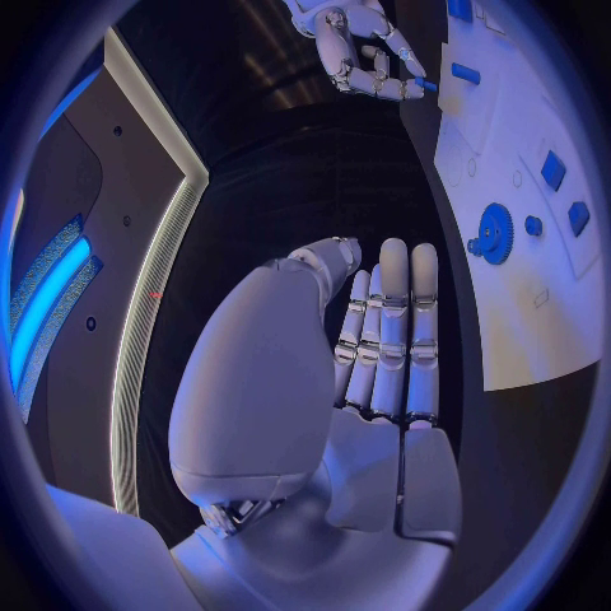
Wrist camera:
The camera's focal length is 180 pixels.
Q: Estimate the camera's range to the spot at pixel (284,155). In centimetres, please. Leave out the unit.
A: 101.3
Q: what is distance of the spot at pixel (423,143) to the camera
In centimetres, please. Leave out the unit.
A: 31.3
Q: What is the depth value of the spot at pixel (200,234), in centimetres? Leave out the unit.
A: 115.6
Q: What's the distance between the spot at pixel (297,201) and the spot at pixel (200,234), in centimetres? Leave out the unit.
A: 84.5
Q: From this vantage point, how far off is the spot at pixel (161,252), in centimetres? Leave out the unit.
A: 112.0
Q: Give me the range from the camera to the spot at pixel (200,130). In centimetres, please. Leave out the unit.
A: 113.9
